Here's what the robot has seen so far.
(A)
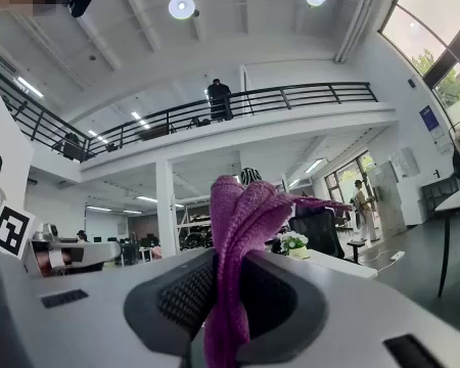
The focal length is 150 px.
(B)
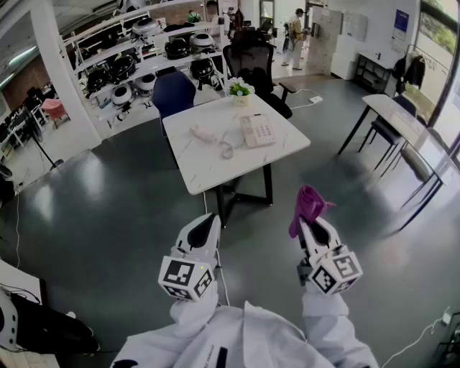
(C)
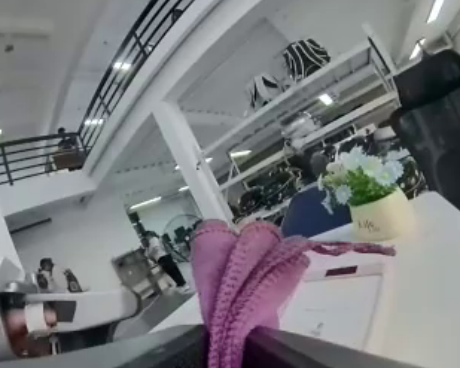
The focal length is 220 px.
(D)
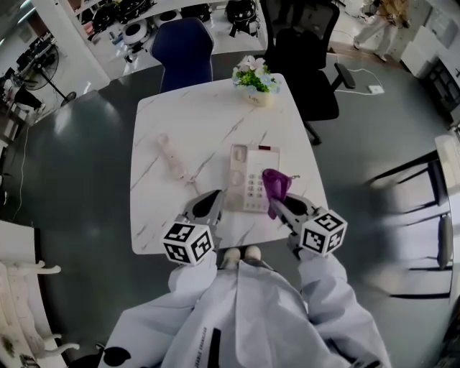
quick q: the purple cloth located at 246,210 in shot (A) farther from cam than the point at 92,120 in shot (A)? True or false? false
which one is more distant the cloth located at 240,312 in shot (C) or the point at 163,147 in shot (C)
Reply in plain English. Probably the point at 163,147 in shot (C).
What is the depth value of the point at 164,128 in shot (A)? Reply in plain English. It's 3.11 m away.
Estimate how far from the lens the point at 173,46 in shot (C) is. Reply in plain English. It's roughly 2.13 m from the lens.
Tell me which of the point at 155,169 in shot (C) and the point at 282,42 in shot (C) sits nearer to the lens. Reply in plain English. It looks like the point at 282,42 in shot (C) is nearer.
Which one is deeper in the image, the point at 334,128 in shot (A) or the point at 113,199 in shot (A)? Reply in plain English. That would be the point at 113,199 in shot (A).
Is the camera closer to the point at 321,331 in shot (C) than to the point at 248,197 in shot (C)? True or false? true
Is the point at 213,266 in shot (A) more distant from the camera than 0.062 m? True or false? true
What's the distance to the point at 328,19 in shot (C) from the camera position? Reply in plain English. Maybe 2.48 m.
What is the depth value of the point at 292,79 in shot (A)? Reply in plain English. It's about 3.19 m away.
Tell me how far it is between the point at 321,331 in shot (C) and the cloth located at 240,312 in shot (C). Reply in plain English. roughly 0.14 m
